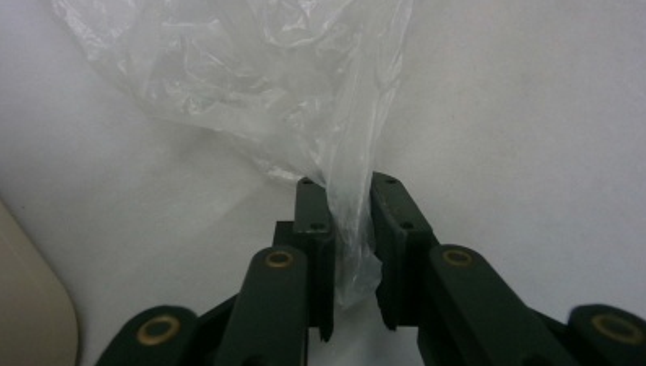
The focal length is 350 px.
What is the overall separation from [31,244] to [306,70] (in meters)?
0.10

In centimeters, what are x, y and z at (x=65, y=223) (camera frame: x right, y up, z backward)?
(-8.2, -1.3, -11.0)

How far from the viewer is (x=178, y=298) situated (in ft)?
0.35

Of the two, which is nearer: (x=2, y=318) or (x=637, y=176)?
(x=2, y=318)

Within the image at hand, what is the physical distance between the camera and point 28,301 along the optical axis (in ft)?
0.33

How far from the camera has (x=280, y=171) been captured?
0.321ft

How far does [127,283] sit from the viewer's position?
0.11 m

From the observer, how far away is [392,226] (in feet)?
0.24

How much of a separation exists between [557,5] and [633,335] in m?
0.13

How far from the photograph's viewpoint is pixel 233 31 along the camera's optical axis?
0.352ft

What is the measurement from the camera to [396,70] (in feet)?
0.37

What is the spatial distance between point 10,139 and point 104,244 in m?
0.05

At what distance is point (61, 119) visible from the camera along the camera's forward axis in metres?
0.12

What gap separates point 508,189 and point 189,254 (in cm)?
10.5

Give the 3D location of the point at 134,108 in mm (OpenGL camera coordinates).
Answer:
(-63, 25, -115)

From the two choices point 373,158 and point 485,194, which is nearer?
point 373,158

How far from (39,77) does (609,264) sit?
20.1 cm

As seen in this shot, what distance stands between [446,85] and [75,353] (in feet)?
0.47

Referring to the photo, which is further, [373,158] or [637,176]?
[637,176]

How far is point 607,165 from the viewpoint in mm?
121

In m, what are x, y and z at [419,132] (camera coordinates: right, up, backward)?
(0.033, 0.017, -0.121)
